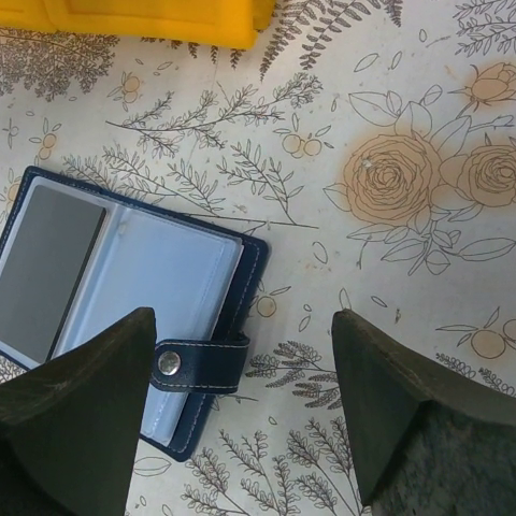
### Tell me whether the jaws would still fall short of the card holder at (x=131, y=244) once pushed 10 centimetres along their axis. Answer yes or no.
No

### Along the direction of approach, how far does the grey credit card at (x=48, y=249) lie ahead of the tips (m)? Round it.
0.08 metres or so.

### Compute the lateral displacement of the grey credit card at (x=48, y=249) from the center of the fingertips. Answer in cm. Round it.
10 centimetres to the left, roughly.

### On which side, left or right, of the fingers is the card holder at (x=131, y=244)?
Looks like left.

